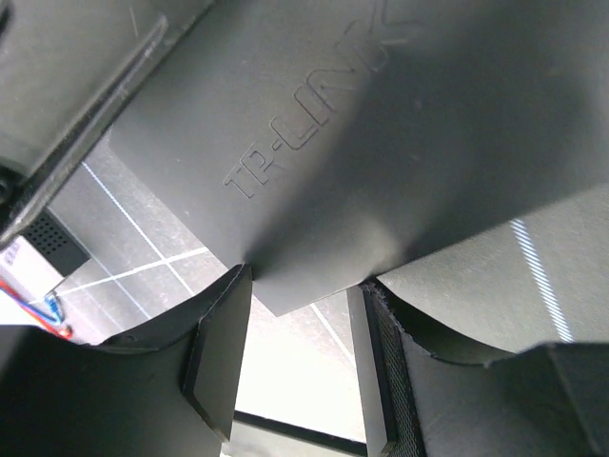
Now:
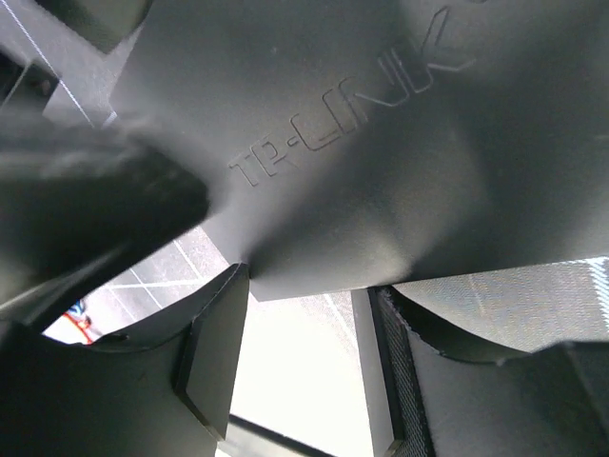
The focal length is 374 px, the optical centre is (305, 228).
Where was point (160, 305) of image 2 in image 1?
[131, 296]
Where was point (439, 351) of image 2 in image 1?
on the gripper
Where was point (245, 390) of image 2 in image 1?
hidden
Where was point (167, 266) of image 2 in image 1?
[131, 251]
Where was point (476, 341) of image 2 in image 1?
on the gripper
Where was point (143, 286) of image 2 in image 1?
[112, 278]
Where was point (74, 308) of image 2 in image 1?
[53, 317]
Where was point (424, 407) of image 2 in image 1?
on the gripper
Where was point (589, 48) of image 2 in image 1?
out of view
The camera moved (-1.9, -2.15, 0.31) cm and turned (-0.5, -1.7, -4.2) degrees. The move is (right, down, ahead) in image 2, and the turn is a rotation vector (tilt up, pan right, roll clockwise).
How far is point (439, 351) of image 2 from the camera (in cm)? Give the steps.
Match in image 1: it moves with the camera, so can't triangulate
Estimated depth ≈ 6.4 cm
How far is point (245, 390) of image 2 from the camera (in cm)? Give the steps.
Match in image 1: hidden, so can't triangulate
Estimated depth ≈ 32.9 cm
